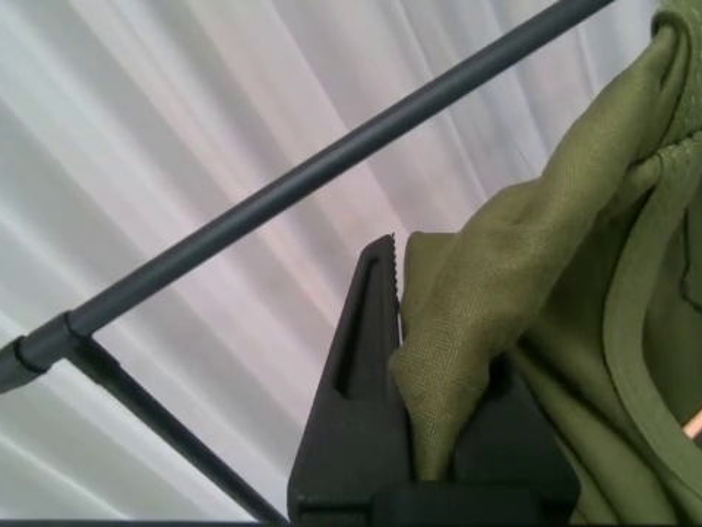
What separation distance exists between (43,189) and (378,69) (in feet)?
2.331

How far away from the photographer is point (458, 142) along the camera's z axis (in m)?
1.078

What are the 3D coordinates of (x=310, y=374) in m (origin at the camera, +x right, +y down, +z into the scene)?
(-0.104, 0.295, 1.256)

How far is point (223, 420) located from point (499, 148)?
980mm

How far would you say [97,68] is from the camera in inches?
34.19

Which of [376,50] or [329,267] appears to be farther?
[329,267]

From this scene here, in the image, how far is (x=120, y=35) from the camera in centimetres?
85.6

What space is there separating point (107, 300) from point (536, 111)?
102.8 centimetres

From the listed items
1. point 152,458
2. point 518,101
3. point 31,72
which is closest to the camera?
point 31,72

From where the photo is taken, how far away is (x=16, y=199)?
92.8 cm

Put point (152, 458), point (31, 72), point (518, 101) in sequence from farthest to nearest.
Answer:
1. point (152, 458)
2. point (518, 101)
3. point (31, 72)

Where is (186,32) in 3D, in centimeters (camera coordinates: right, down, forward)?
(-30.3, -42.7, 87.7)

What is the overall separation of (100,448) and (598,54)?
5.162ft

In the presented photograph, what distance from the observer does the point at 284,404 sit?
4.232 ft

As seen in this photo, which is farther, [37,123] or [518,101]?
[518,101]

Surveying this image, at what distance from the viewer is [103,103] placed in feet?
2.931

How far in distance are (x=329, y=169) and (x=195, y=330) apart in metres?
0.866

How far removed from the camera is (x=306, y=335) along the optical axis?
1.206 m

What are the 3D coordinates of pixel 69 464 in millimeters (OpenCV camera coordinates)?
(-712, 511, 1200)

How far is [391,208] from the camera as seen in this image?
111.3 centimetres

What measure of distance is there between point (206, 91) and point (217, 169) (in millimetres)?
152

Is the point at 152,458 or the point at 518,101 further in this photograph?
the point at 152,458

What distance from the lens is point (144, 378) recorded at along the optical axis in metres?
1.134
